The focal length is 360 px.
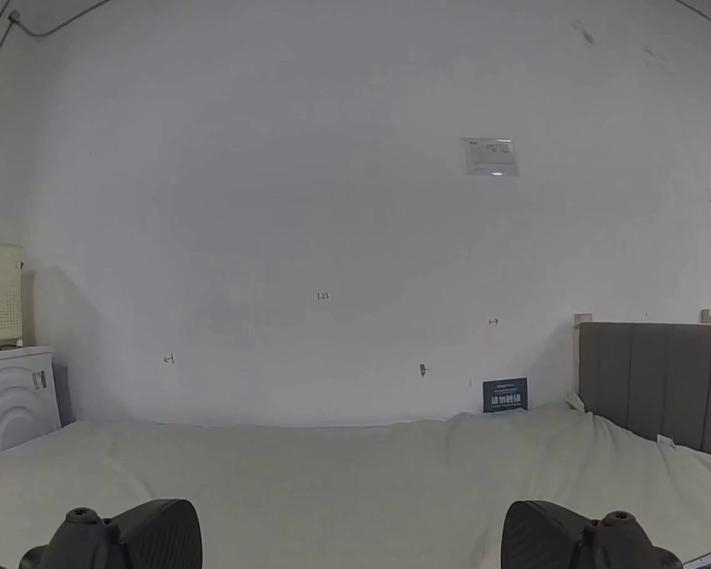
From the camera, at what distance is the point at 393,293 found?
1.271 meters

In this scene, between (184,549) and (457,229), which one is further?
(457,229)

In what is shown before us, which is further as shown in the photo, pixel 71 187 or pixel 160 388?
pixel 71 187

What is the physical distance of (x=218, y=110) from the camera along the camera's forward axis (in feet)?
4.552

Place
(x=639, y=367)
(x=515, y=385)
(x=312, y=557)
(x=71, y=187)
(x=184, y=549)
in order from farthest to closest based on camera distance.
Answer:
(x=71, y=187)
(x=515, y=385)
(x=639, y=367)
(x=312, y=557)
(x=184, y=549)

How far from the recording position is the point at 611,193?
1.270 m

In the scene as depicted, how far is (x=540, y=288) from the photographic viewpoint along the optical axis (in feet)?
4.090

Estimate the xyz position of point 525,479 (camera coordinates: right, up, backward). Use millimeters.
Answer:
(354, -386, -600)

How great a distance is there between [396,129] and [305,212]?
1.609ft

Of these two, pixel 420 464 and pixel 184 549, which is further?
pixel 420 464

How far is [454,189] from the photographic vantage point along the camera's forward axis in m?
1.305

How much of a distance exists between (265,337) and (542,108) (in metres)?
1.503

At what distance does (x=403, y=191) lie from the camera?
1.312 metres

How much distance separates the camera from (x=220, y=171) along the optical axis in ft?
4.448

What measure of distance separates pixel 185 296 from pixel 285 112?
847mm

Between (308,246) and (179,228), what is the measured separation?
0.550 m

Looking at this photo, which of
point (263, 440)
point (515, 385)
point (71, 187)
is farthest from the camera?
point (71, 187)

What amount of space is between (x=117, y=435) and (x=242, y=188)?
103.2cm

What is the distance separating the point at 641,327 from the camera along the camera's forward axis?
77.3 cm

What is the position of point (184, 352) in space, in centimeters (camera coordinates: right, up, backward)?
(-67.7, -25.1, -128.4)

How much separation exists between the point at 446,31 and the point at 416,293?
1.240 m

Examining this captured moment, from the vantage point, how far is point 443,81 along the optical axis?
1.353 metres

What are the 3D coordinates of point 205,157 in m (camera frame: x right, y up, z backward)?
(-0.617, 0.547, -1.367)
